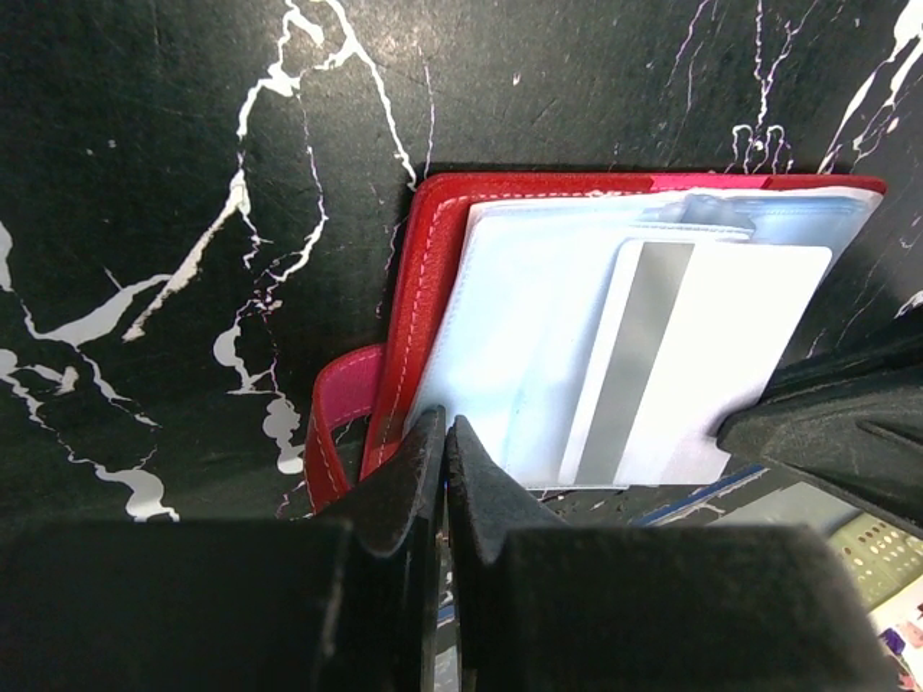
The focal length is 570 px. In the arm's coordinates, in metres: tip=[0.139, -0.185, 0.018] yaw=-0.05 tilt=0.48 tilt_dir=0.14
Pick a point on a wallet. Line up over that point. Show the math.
Wallet: pixel (377, 381)
Where the gripper would land: (434, 405)
Offset right in the image ≈ -0.016 m
Offset up in the image ≈ 0.020 m
Image right, in the arm's axes = (cos(yaw), sin(yaw)) = (cos(-0.05), sin(-0.05)) = (0.999, -0.050)
Image up, in the arm's axes = (-sin(yaw), cos(yaw)) = (0.050, 0.999)
Move = offset right * image right + offset up * image up = -0.016 * (0.999, -0.050) + 0.020 * (0.050, 0.999) = (-0.015, 0.021) m
Target = tip + move = (0.139, -0.185) + (-0.015, 0.021) = (0.124, -0.164) m
Distance to move = sqrt((-0.015)^2 + 0.021^2) = 0.026 m
Lined up already (within 0.02 m)? 0.026 >= 0.02, so no
